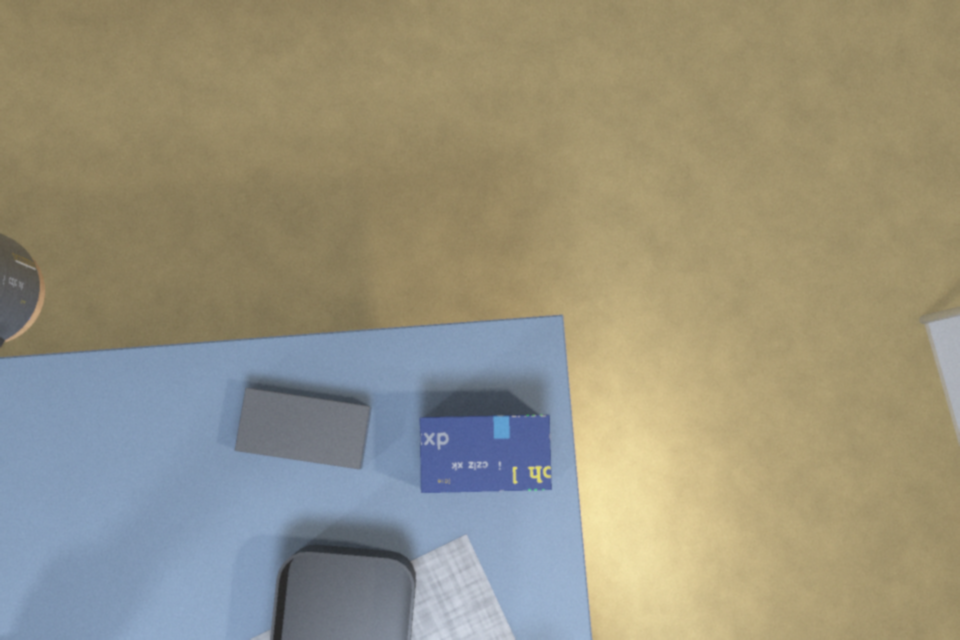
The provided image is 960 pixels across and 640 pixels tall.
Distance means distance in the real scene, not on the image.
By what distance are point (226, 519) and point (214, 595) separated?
0.230 feet

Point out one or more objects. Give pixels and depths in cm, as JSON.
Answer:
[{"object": "box", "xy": [485, 453], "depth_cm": 90.4}]

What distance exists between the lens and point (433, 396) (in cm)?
98.5

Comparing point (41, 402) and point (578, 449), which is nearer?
point (41, 402)

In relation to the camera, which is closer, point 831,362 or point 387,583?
point 387,583

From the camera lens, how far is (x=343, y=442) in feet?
3.110

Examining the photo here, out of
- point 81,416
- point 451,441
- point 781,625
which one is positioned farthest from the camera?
point 781,625

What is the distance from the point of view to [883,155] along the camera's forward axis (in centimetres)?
184.6

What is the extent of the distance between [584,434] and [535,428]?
0.878 meters

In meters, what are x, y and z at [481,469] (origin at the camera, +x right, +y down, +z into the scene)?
(0.001, 0.131, 0.903)

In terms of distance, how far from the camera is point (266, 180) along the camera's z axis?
179.8 centimetres

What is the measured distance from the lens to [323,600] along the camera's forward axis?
3.134 feet

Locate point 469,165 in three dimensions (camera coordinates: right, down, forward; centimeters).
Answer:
(-1.8, -27.2, 181.5)

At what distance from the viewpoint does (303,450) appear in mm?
946

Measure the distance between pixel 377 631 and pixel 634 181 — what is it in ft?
3.557

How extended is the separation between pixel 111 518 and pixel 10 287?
0.350 m

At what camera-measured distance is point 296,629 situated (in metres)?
0.951

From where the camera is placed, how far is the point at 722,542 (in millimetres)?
1759
